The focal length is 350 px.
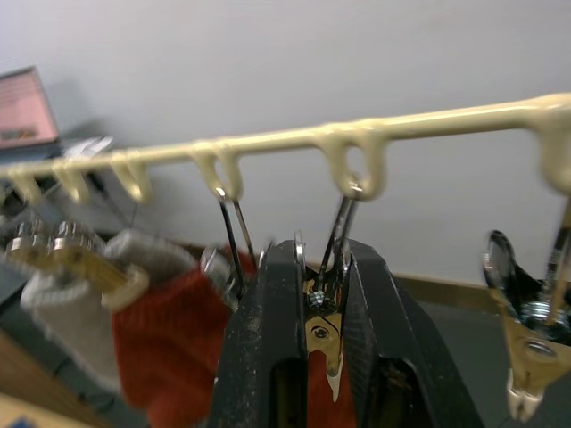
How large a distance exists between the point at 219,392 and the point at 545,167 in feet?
0.271

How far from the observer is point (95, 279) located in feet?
0.557

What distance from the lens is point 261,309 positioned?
6.8 centimetres

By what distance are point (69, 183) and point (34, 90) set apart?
1.003 meters

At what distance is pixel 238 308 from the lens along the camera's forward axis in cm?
7.3

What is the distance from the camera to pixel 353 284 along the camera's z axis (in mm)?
81

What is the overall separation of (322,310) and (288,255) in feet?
0.071

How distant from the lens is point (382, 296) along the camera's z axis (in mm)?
72

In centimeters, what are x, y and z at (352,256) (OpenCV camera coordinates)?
(1.6, 1.1, 8.6)

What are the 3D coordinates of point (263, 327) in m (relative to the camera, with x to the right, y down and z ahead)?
(-0.004, 0.021, 0.065)

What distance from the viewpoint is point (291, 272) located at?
7.8cm

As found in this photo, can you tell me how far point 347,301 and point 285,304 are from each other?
0.077 ft

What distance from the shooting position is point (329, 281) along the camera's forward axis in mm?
96

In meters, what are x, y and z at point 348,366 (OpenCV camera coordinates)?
(0.014, 0.035, 0.080)

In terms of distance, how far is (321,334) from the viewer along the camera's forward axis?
100mm

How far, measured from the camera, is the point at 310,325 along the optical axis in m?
0.097
